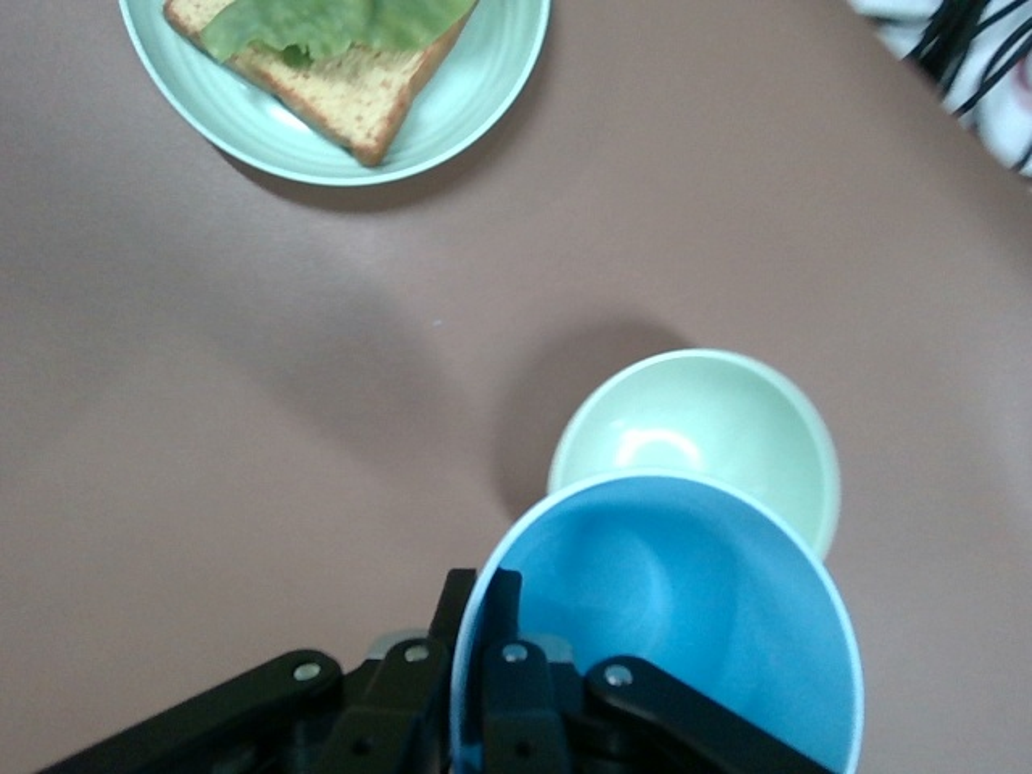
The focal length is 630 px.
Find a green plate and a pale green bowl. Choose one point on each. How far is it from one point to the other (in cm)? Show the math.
Green plate: pixel (486, 71), depth ≈ 31.0 cm
Pale green bowl: pixel (711, 415), depth ≈ 31.8 cm
Difference in the image plane ≈ 20.6 cm
Depth difference = 31.8 − 31.0 = 0.8 cm
Total distance = √(difference in the image plane² + depth difference²) = √(20.6² + 0.8²) = 20.6 cm
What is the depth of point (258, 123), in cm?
30.7
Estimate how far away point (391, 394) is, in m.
0.322
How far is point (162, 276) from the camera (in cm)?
31.0
